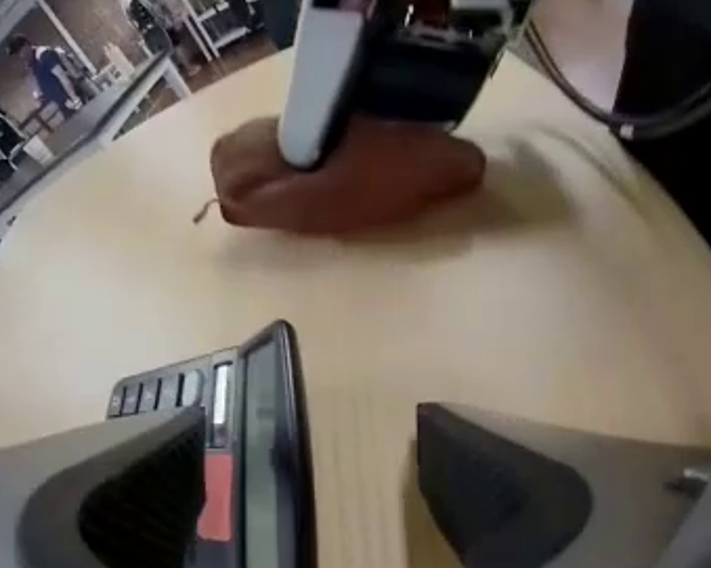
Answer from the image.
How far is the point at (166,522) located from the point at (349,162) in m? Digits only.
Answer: 0.155
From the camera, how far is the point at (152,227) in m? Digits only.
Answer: 0.235
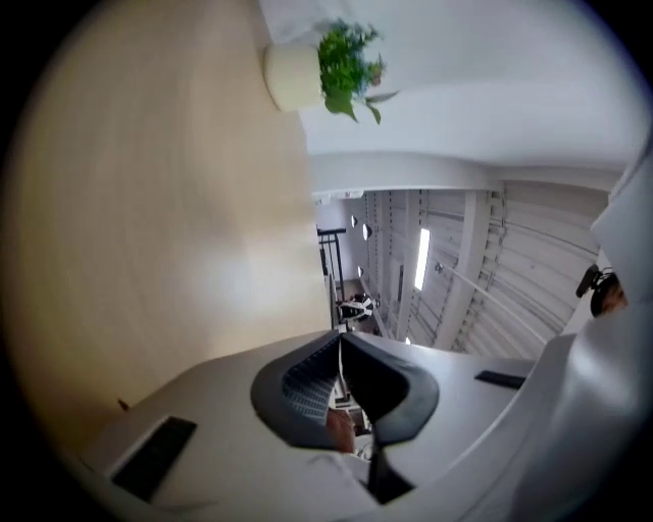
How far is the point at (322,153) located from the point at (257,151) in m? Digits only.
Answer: 1.000
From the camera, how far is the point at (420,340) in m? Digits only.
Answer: 3.567
